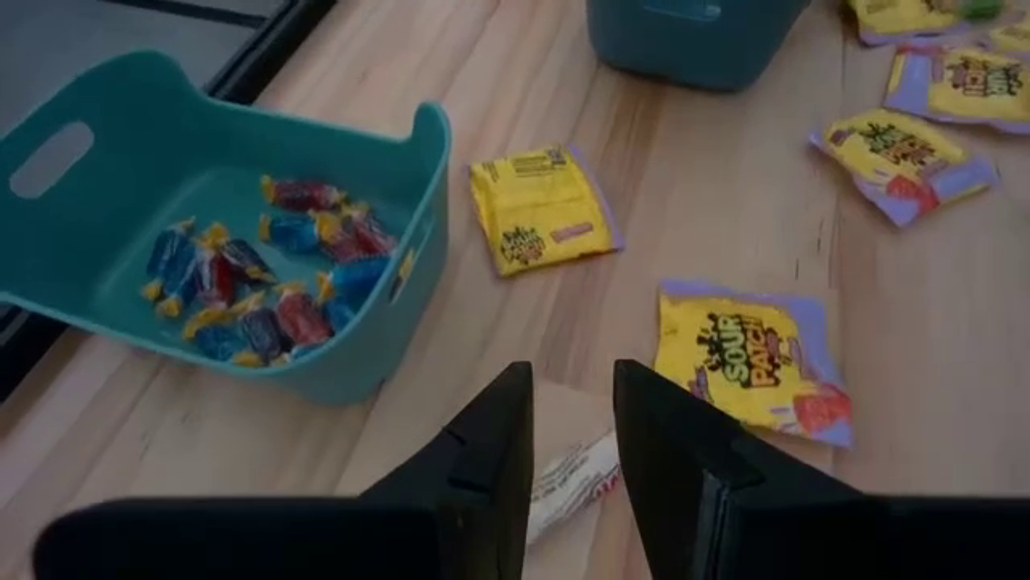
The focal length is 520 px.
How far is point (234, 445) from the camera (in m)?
0.241
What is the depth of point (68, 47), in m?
1.762
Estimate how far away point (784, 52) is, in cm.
36.5
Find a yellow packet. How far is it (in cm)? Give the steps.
Position in the image: (541, 207)
Edges: (480, 222), (601, 194)
Apparent size = √((601 − 480)² + (222 − 194)²) = 124 px
Actual size ≈ 7.2 cm
Depth = focal length × actual size / apparent size = 520 × 7.2 / 124 = 30.2 cm
